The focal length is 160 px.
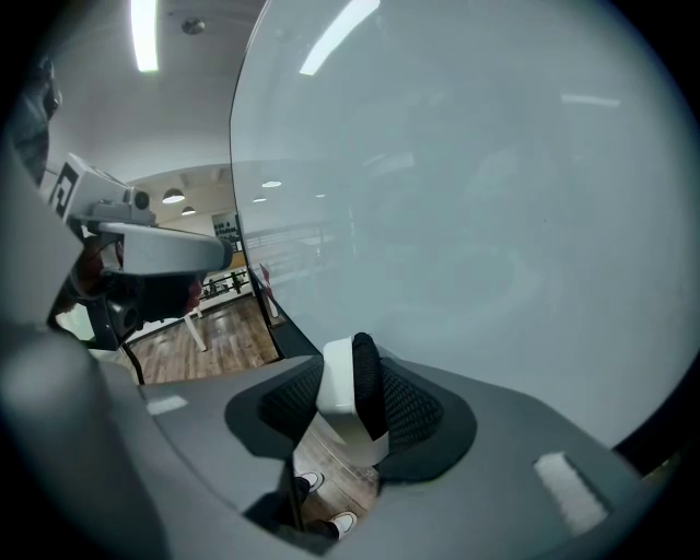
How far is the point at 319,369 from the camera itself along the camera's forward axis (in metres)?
0.10

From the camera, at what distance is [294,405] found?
69 millimetres

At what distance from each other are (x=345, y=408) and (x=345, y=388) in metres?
0.01

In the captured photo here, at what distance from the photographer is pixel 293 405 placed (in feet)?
0.23

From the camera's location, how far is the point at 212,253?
0.312 ft

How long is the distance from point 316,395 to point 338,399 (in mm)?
15

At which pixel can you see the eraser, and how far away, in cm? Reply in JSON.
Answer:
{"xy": [352, 394], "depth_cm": 8.3}

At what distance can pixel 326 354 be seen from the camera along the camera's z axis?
0.333 feet

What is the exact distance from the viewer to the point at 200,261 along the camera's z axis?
89mm

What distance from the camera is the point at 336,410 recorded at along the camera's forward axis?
0.08m

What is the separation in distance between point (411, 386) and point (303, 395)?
5.7 centimetres

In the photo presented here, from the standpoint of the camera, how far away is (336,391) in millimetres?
86

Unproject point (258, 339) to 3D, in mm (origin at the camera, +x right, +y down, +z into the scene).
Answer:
(-1045, 707, 1656)

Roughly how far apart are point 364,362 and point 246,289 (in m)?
3.31

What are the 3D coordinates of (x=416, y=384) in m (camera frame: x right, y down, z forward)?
(0.029, 0.047, 0.063)
